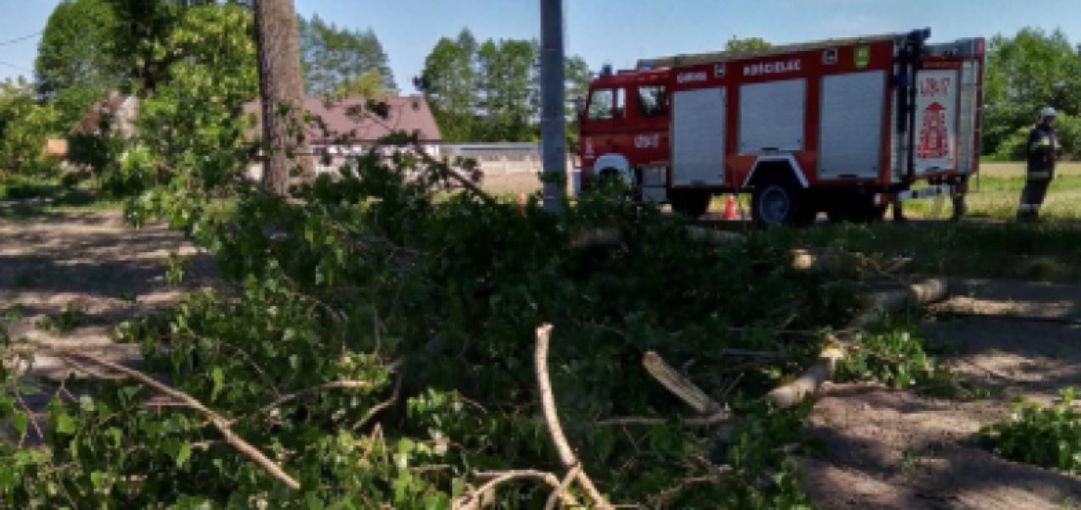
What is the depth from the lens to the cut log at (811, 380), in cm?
500.8
